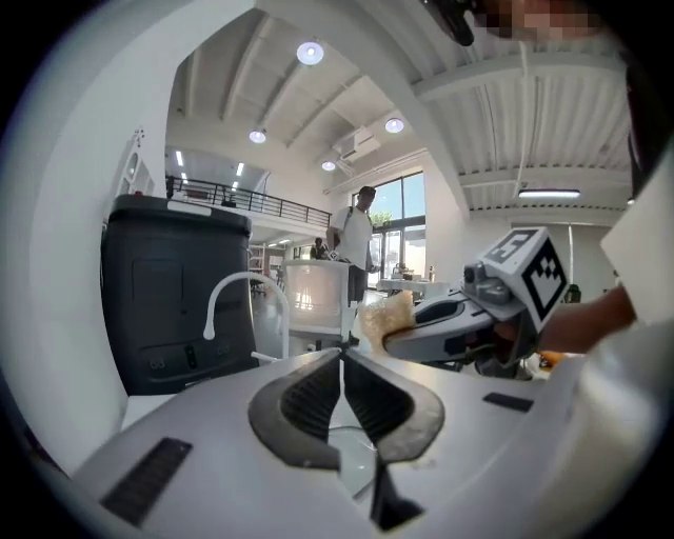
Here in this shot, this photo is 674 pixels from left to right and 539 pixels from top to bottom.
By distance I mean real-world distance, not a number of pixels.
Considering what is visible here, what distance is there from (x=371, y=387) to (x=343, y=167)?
23.376ft

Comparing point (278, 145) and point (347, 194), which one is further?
point (347, 194)

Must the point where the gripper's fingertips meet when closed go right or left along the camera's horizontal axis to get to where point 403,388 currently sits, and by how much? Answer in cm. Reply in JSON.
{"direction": "right", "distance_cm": 1.9}

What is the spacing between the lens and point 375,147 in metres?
4.829

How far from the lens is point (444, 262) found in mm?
3818

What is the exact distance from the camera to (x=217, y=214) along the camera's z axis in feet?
1.340

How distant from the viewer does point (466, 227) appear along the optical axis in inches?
133.06

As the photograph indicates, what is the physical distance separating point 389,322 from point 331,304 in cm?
96.3

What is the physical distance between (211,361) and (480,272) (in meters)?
0.745

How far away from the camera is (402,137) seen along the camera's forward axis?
4.148m

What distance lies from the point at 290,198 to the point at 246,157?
228.5 cm

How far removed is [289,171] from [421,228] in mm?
5441

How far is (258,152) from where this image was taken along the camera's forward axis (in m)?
4.629

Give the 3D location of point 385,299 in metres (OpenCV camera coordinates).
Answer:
(0.050, 0.031, 0.159)

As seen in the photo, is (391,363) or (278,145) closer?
(391,363)

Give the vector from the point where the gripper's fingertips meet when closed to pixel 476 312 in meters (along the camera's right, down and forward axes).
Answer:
(0.122, -0.013, 0.008)

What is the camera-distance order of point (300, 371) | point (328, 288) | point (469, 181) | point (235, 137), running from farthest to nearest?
1. point (235, 137)
2. point (469, 181)
3. point (328, 288)
4. point (300, 371)

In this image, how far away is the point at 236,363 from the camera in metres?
0.507

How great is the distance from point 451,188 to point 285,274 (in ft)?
9.805

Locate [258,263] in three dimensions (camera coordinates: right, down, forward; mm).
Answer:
(-3018, -214, 5640)

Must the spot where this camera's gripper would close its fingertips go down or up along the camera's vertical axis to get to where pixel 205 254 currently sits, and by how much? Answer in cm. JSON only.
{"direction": "up", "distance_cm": 10.3}

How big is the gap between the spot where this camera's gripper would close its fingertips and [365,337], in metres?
0.057

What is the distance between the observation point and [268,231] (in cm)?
598.6

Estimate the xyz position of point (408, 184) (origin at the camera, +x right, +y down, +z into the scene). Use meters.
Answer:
(2.420, -2.932, 4.832)

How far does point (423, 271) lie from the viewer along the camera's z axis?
4.434m

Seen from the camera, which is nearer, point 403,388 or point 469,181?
point 403,388

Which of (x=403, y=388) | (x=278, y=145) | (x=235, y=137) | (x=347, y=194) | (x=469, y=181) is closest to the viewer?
(x=403, y=388)
